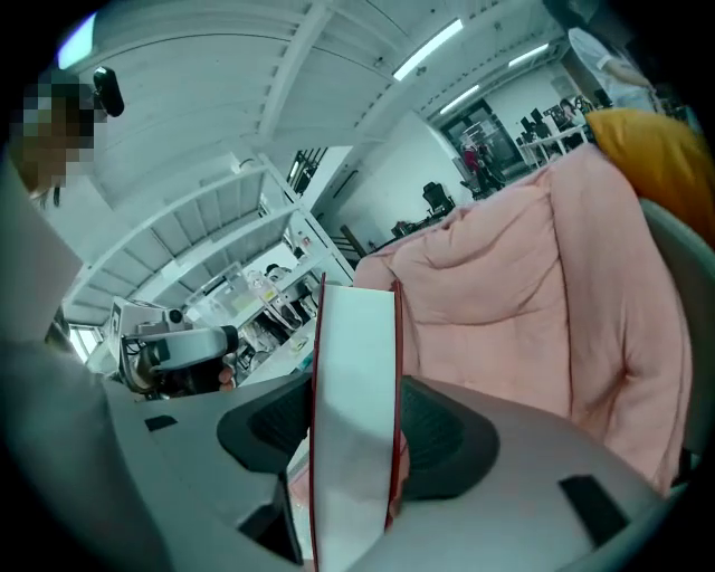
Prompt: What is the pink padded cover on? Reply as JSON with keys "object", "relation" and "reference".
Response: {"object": "pink padded cover", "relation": "on", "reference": "chair"}

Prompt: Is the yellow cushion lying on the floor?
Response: No, it's up at the top of the chair with the pink padding.

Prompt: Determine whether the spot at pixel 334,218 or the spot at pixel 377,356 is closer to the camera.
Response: spot at pixel 377,356

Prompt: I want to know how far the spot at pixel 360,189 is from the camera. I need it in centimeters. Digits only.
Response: 427.2

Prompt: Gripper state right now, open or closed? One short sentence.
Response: The gripper is closed on a thick book with a red cover.

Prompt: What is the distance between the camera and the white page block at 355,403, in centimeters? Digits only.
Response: 8.7

